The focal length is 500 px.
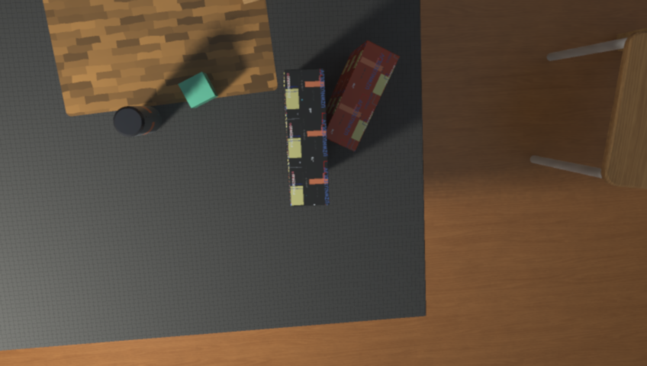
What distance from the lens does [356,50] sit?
35.92 inches

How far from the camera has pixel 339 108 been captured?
2.701ft

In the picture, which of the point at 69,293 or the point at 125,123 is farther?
the point at 69,293

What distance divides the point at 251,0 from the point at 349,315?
26.78 inches

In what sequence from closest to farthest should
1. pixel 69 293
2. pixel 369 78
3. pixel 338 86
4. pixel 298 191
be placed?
pixel 298 191 < pixel 369 78 < pixel 338 86 < pixel 69 293

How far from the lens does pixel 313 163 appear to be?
729 millimetres

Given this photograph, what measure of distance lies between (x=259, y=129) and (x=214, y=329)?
0.438 metres

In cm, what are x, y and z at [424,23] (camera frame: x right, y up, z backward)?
(36.1, 57.1, -179.4)

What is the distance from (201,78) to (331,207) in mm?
366

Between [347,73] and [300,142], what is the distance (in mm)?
229

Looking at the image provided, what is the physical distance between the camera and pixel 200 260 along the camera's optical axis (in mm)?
1048

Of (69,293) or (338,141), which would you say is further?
(69,293)

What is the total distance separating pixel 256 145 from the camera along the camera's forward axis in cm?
102.2

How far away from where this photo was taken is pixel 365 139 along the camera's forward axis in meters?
1.038

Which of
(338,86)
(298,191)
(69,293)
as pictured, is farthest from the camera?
(69,293)

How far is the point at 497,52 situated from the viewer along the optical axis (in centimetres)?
183.1

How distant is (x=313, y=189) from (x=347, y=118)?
0.157m

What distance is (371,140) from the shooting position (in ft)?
3.409

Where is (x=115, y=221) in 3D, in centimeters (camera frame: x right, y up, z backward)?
(-42.3, -7.8, -102.2)

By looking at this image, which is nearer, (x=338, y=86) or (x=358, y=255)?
(x=338, y=86)

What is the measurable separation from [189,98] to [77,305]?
49.6 centimetres

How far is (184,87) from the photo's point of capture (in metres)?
0.945

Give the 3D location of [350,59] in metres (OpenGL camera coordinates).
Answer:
(0.052, 0.237, -0.958)
